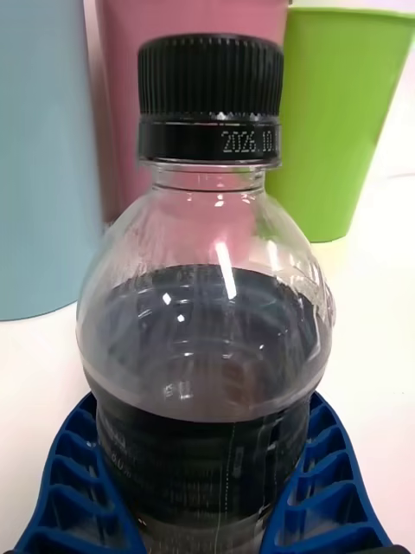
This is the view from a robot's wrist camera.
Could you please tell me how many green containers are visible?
One
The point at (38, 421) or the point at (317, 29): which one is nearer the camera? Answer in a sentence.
The point at (38, 421) is closer to the camera.
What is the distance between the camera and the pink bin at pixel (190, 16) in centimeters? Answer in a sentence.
The pink bin at pixel (190, 16) sits about 22.6 cm away.
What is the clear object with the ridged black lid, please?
A plastic bottle
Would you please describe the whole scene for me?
A clear plastic bottle with a black cap and a dark label stands in the foreground, with blue ribbed gripper fingers on either side of it. Behind it, light blue, pink and lime green containers stand on a white surface.
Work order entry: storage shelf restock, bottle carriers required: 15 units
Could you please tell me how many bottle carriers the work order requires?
The work order requires 15 units.
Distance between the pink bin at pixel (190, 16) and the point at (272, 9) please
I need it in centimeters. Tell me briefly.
Somewhere around 6.5 cm.
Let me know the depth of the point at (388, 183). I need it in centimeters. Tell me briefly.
About 63.8 cm.
